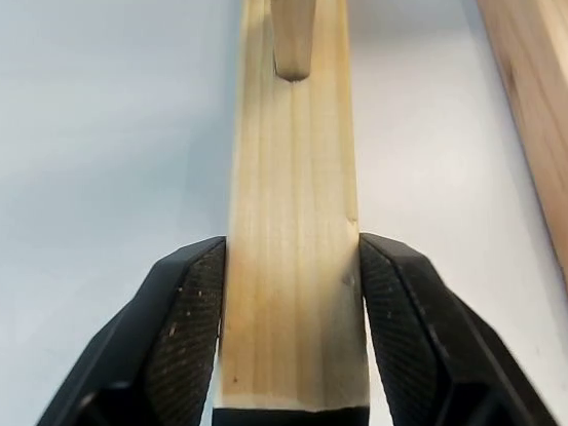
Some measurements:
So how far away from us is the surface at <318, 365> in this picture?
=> 7.9 cm
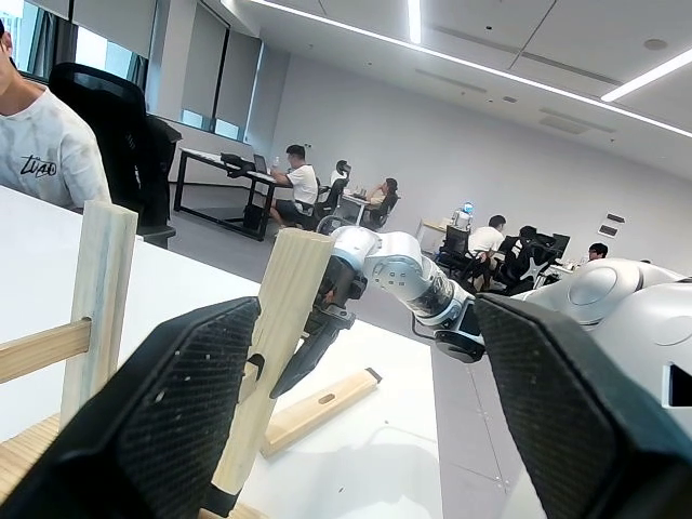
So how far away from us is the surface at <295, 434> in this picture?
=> 39.3 cm
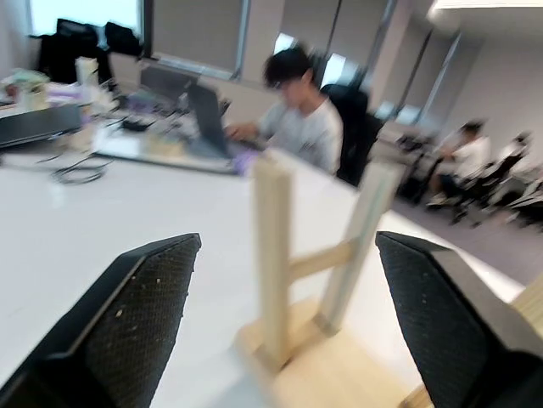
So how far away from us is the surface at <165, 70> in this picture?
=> 141.4 cm
